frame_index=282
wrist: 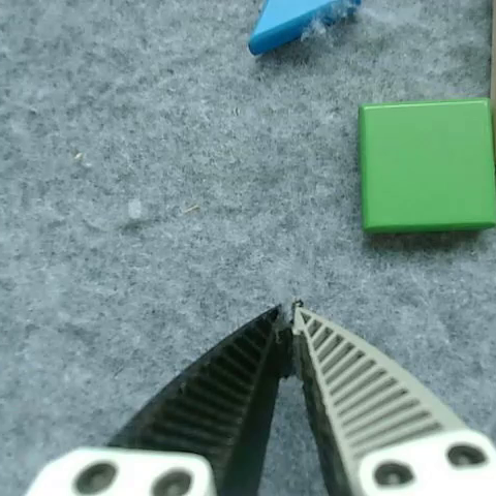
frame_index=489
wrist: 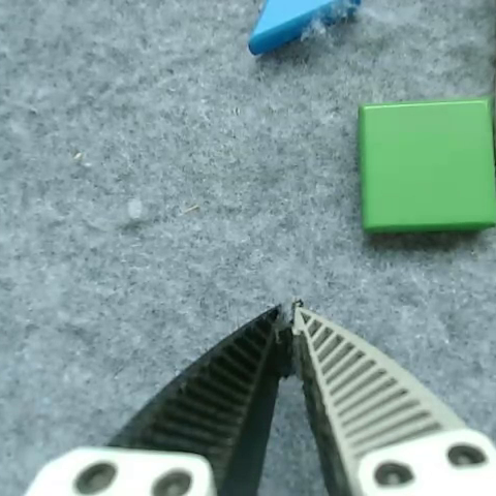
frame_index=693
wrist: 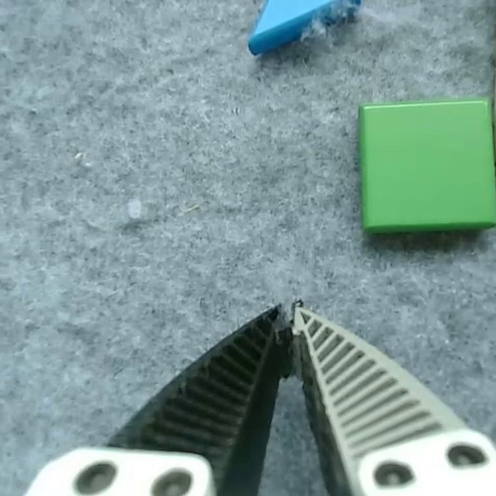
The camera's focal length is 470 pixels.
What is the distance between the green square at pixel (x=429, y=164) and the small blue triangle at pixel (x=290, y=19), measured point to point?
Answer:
6 cm
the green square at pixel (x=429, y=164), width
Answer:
4 cm
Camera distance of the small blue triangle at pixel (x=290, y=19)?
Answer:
13 cm
